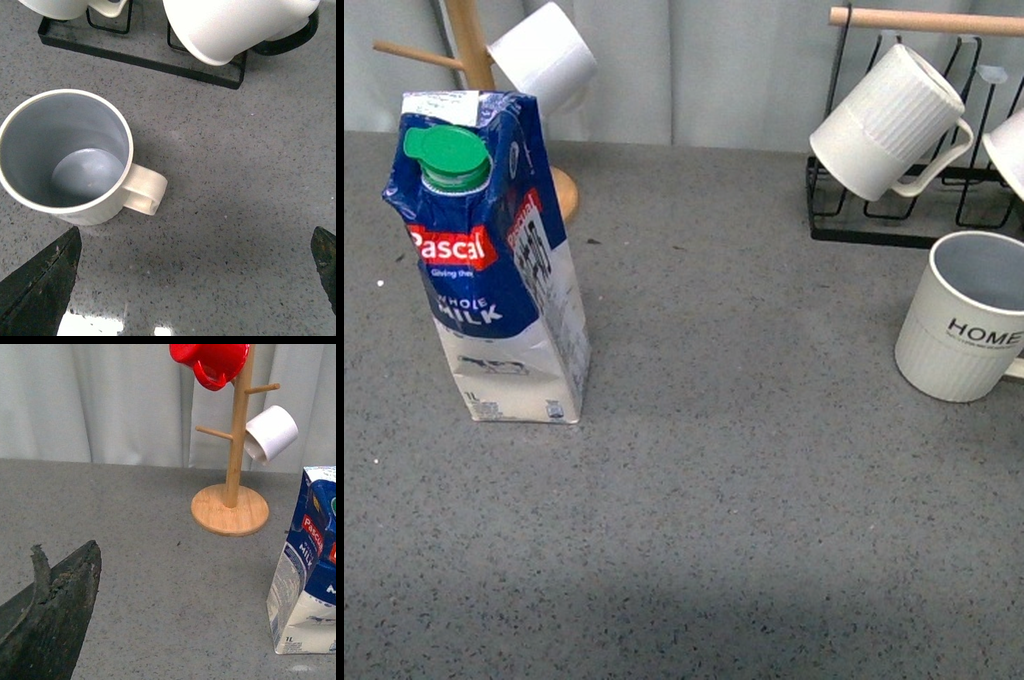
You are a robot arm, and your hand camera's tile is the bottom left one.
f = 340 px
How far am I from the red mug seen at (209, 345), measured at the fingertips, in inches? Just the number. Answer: 12.8
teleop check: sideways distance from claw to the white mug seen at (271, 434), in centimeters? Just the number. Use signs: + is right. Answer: 8.1
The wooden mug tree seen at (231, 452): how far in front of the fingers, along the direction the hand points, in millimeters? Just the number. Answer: 397
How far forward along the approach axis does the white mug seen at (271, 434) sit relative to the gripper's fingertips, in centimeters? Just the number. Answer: 38.9
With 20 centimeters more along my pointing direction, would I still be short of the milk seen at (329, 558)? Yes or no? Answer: no
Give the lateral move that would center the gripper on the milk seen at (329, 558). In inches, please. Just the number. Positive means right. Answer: 3.5
